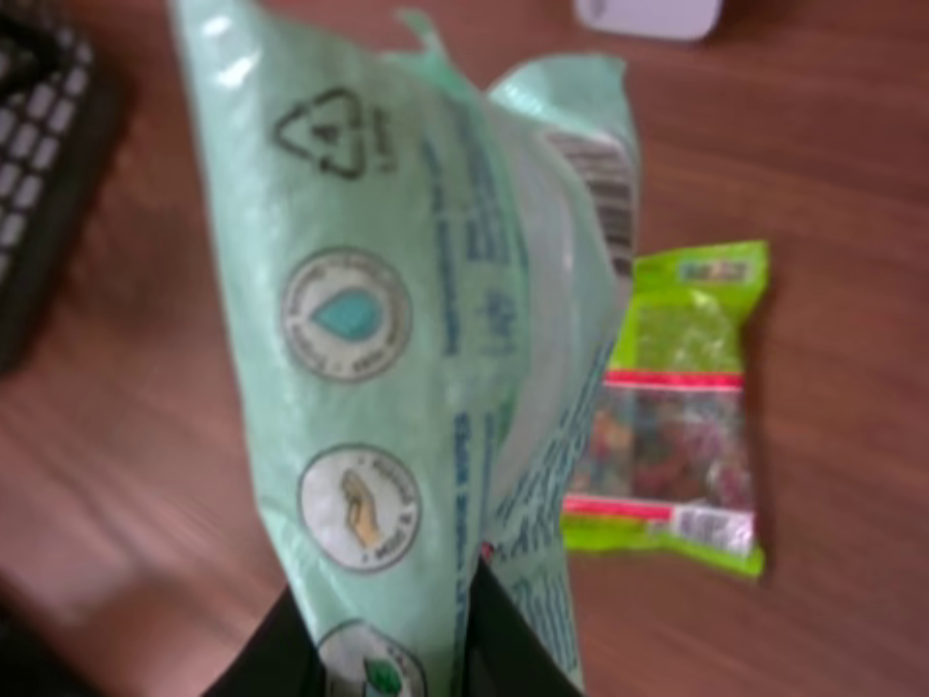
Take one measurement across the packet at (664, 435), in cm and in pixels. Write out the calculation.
Actual size ≈ 16.8 cm
Endpoints: (663, 547), (667, 253)
Size in the image = √((667 − 663)² + (547 − 253)²) = 294 px
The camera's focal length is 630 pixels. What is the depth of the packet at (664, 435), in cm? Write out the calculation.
Depth = focal length × actual size ÷ size in the image = 630 × 16.8 ÷ 294 = 36.0 cm
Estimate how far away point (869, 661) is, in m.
0.309
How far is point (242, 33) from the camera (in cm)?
6.8
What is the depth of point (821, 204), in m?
0.361
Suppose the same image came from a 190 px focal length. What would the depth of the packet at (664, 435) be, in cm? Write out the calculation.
Depth = focal length × actual size ÷ size in the image = 190 × 16.8 ÷ 294 = 10.9 cm
